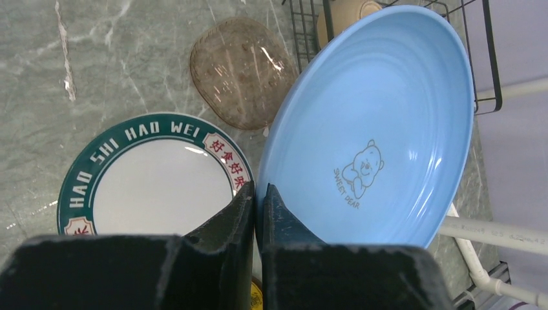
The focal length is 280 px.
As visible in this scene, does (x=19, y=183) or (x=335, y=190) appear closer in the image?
(x=335, y=190)

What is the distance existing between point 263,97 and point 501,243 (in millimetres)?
332

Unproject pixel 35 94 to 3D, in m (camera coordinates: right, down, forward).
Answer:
(-0.239, -0.062, 0.277)

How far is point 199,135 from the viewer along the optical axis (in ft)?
1.071

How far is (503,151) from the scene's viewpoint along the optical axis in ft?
2.218

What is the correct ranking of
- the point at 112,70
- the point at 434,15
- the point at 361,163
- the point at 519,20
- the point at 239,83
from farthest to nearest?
1. the point at 519,20
2. the point at 239,83
3. the point at 112,70
4. the point at 361,163
5. the point at 434,15

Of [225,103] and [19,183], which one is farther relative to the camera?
[225,103]

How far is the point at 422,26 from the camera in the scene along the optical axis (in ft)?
0.522

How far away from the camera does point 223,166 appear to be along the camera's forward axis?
0.343 meters

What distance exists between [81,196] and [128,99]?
0.118 meters

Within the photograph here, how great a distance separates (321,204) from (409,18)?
0.118 metres

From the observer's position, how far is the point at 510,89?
642 millimetres

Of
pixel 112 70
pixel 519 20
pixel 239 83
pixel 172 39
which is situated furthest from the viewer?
pixel 519 20

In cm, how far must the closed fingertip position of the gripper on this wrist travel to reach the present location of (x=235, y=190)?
20.3

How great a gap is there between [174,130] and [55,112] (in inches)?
4.66

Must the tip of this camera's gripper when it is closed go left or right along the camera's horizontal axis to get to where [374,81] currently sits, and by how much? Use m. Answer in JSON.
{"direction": "right", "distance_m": 0.069}

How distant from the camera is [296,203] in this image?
166mm

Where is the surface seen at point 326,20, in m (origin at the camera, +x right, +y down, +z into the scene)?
(0.075, -0.194, 0.395)

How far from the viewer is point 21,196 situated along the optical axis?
10.51 inches

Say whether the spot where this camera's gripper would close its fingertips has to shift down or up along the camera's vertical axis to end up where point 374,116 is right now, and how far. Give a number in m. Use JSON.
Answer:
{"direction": "up", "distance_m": 0.044}

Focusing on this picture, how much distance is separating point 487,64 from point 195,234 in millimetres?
845

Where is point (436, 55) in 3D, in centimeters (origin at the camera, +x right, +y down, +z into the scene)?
(10.6, -6.6, 18.0)

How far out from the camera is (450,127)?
217mm

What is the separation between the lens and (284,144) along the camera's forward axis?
0.147 m

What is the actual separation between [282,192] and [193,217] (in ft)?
0.671

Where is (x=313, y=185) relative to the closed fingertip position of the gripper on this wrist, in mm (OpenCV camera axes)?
(31, 0, 24)

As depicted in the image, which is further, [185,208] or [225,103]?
[225,103]
